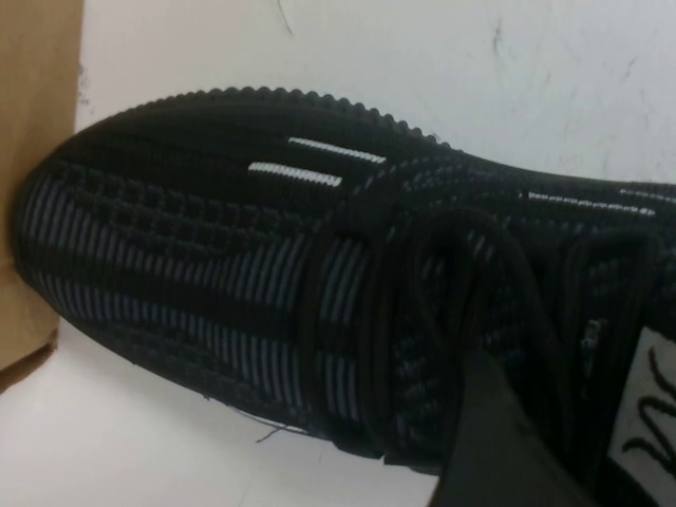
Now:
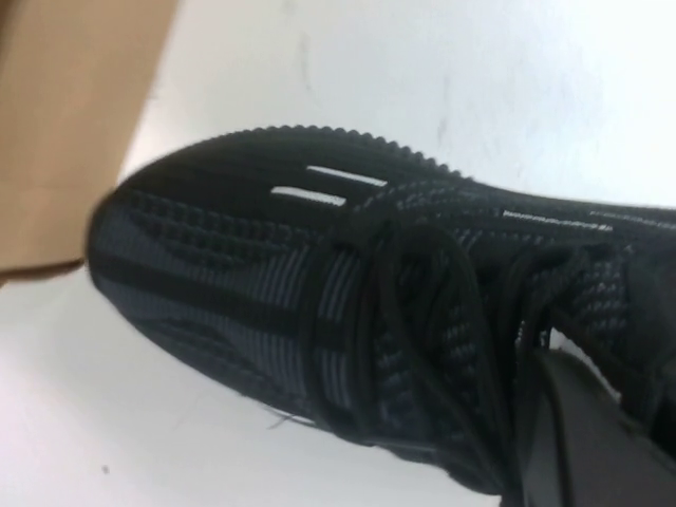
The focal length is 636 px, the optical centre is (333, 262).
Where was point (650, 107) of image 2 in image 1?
out of view
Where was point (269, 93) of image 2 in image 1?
[219, 66]
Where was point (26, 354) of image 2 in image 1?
[29, 480]
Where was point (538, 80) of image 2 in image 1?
out of view
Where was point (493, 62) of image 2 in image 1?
out of view
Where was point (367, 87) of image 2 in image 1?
[351, 15]
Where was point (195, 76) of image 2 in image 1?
[114, 73]
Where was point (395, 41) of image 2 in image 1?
out of view
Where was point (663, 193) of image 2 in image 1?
out of view
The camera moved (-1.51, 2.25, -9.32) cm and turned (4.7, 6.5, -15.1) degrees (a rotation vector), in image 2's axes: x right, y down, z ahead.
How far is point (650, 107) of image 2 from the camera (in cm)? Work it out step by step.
Match in image 1: out of view, so can't triangulate
Depth by eye: about 29.3 cm
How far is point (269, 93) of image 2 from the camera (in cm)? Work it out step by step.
Match in image 1: (219, 66)
Lens distortion: small
With the camera's turn undone = (219, 66) rotated by (-4.7, -6.5, 15.1) degrees = (196, 86)
Disparity in x = 196 - 269 = -73 px
Pixels from centre = 196 - 333 = -137 px
Depth = (focal length * move right - pixels from centre * move ahead) / disparity = (636 * (-1.51) - (-137) * (-9.32)) / (-73) = (-960.36 - 1276.84) / (-73) = -2237.2 / (-73) = 30.6 cm
